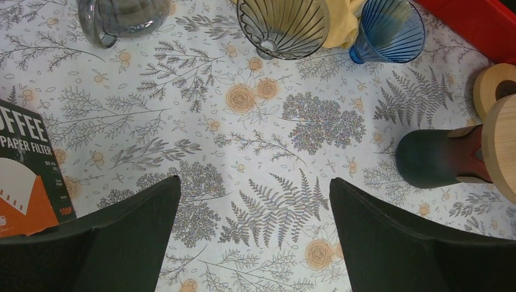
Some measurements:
Please report the left/right offset of the wooden disc seen at column 499, row 131 from the gripper. Use cm. A rough figure will do. 24 right
Does the TCP fall short of the box seen at column 36, row 207 after 6 cm along its heading? True or false? False
To grab the box seen at column 36, row 207, do I steer left or right? left
